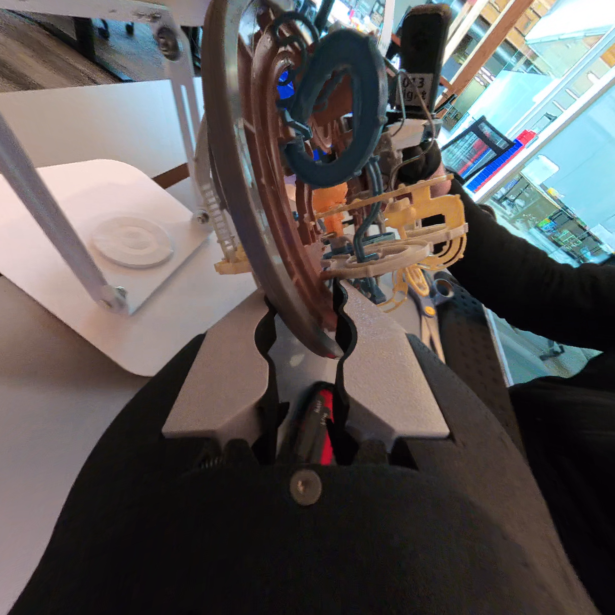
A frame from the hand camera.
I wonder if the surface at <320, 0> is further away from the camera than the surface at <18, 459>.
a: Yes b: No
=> a
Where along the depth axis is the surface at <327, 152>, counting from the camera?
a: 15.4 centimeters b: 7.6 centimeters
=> a
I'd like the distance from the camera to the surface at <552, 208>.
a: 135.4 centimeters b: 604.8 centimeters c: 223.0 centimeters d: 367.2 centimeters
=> d
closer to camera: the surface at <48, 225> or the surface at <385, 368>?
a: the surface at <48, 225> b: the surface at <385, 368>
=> b
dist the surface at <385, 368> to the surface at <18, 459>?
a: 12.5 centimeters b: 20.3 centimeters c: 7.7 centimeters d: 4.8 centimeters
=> b
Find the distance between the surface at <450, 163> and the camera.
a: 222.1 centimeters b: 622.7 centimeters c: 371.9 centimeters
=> a
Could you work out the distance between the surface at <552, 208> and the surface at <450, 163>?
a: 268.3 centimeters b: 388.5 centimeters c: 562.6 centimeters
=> a
